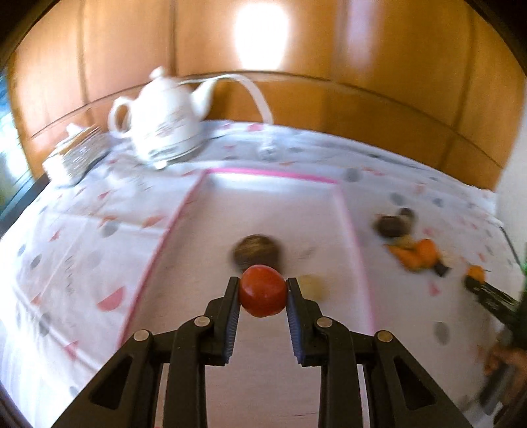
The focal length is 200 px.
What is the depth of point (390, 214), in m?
0.278
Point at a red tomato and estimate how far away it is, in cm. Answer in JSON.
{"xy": [263, 293], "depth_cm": 10.3}
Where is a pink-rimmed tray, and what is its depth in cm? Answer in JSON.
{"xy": [346, 220], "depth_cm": 21.3}
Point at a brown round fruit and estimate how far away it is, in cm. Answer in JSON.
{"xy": [255, 252], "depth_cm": 17.2}
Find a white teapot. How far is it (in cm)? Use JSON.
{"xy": [165, 125], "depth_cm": 28.7}
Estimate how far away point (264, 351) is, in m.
0.136
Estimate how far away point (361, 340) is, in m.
0.067
